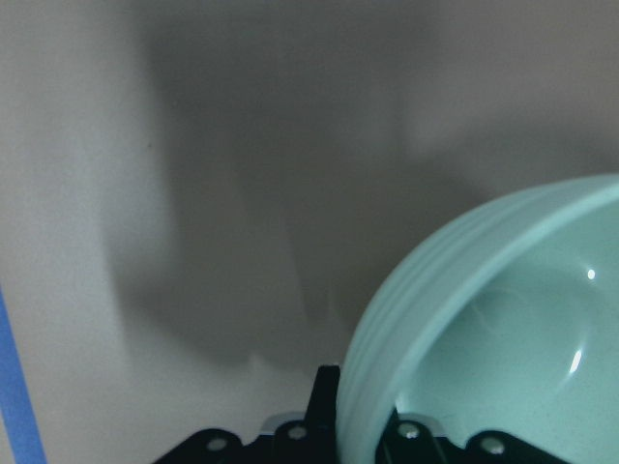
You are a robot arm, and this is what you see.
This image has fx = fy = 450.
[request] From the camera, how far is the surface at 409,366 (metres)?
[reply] 0.105 m.
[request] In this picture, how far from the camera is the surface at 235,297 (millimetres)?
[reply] 155 mm.
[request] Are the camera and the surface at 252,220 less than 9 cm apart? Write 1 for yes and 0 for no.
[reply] 0
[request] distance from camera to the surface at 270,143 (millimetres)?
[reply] 144 mm.
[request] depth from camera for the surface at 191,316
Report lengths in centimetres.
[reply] 15.5 cm.
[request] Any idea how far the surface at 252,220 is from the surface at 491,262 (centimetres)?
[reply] 7.7 cm.
